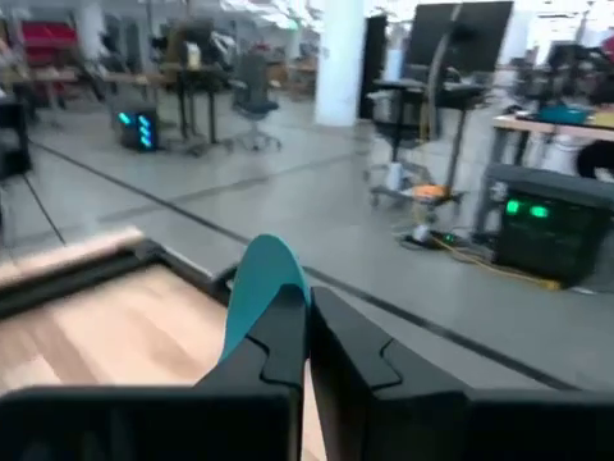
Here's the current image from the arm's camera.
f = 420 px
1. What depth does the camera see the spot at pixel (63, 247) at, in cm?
69.7 centimetres.
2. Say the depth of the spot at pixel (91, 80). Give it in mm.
4899 millimetres.
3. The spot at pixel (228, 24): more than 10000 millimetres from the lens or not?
No.
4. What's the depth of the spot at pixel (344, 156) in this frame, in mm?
5182 millimetres.
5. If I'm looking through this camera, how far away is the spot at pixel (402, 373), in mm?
63 millimetres.
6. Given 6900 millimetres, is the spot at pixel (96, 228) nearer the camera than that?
Yes.
